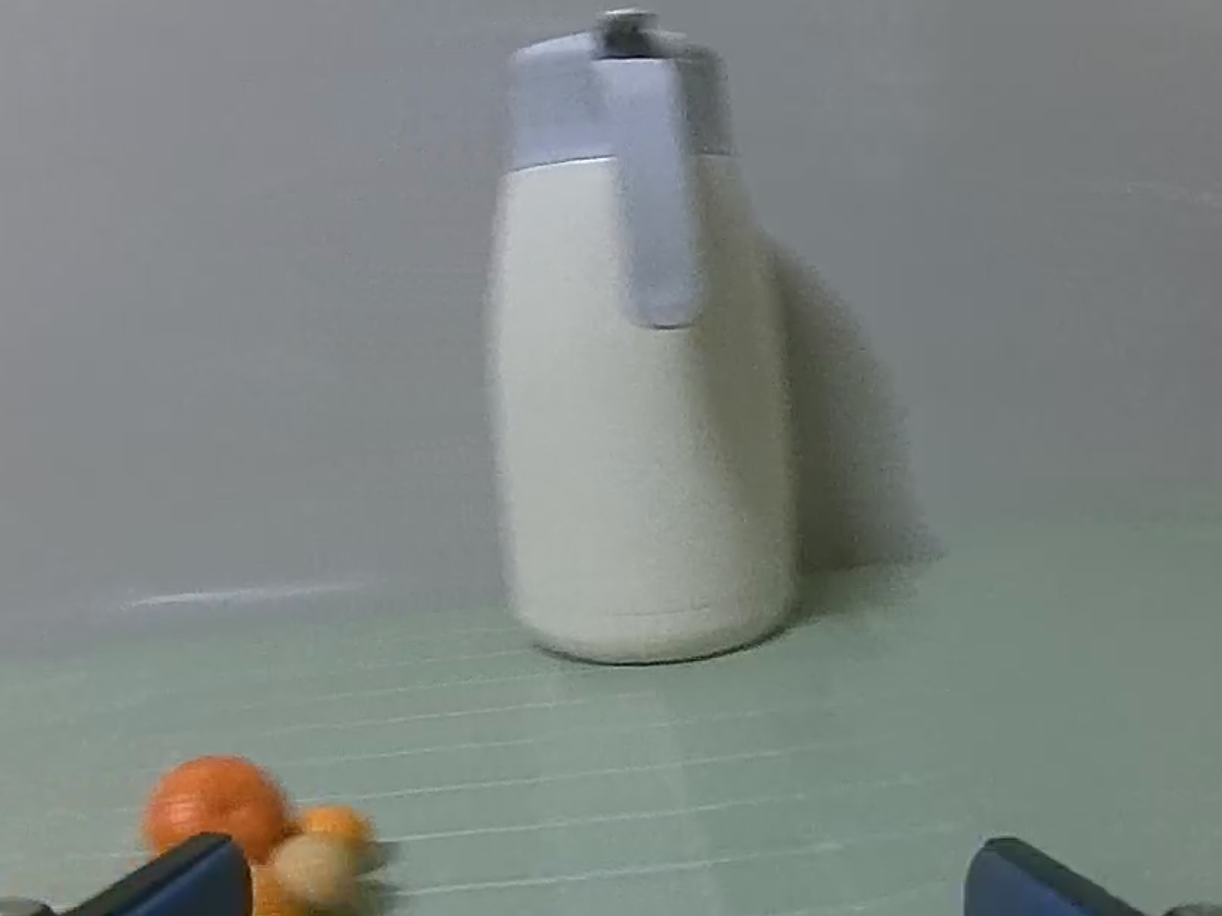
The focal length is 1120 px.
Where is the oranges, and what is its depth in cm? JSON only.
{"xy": [218, 800], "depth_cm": 29.9}
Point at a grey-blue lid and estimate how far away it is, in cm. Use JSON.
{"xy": [557, 108], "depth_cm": 44.0}
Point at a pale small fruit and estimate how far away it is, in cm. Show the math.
Location: (320, 877)
Opposite edges: (289, 837), (354, 902)
Apparent size = sqrt((354 - 289)^2 + (902 - 837)^2) = 92 px
Real size: about 2.5 cm
Distance from the camera = focal length * real size / apparent size = 1120 * 2.5 / 92 = 30.4 cm
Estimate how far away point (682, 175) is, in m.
0.396
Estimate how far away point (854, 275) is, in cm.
58.4
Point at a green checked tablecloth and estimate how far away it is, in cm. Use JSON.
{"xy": [1086, 736], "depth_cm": 37.5}
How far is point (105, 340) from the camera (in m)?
0.571
